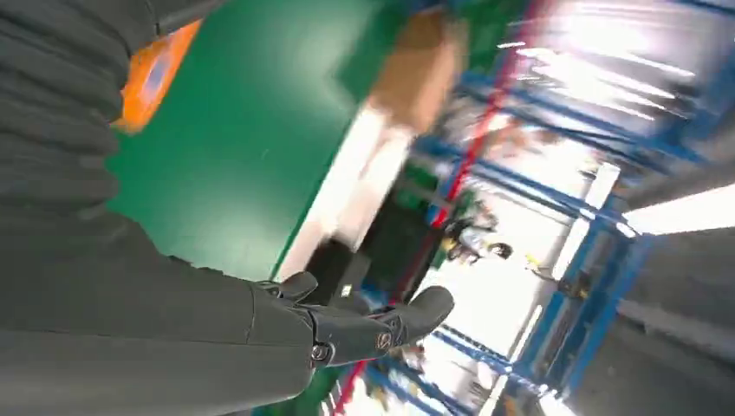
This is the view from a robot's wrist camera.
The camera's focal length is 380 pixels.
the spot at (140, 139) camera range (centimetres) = 37.0
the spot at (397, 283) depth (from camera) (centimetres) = 174.5
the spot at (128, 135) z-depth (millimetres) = 355
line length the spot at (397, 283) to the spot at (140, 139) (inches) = 58.3
